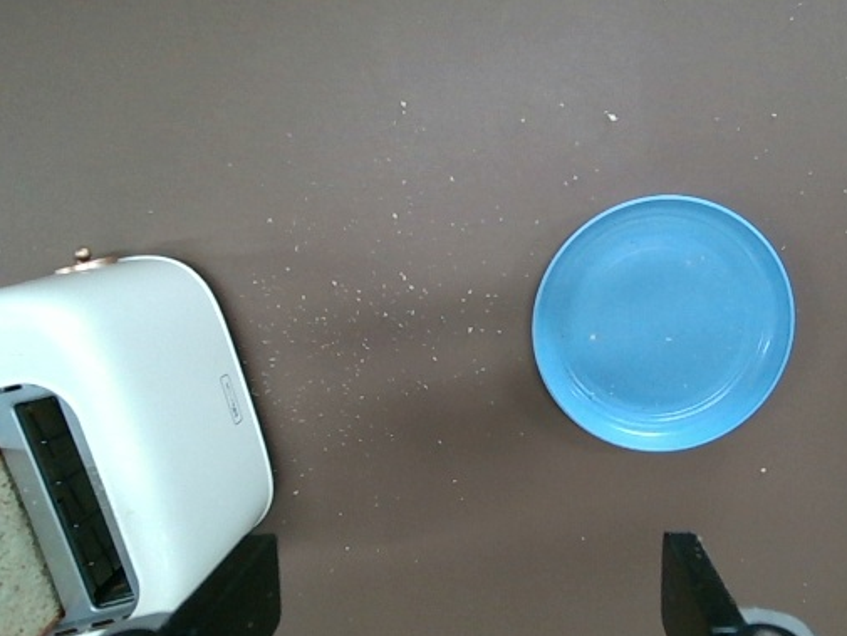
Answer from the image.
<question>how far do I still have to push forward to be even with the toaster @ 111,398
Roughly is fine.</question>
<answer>19 centimetres</answer>
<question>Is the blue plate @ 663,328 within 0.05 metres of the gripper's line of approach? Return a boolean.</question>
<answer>false</answer>
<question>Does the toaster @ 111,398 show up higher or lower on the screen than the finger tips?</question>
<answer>higher</answer>
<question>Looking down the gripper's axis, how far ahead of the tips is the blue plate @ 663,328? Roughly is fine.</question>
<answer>35 centimetres</answer>
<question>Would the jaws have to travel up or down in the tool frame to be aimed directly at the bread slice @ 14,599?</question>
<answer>down</answer>
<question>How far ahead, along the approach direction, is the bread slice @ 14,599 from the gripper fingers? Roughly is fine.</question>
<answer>18 centimetres</answer>
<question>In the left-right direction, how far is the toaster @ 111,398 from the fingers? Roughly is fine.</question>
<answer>21 centimetres to the left</answer>
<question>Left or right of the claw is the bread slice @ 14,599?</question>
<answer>left</answer>
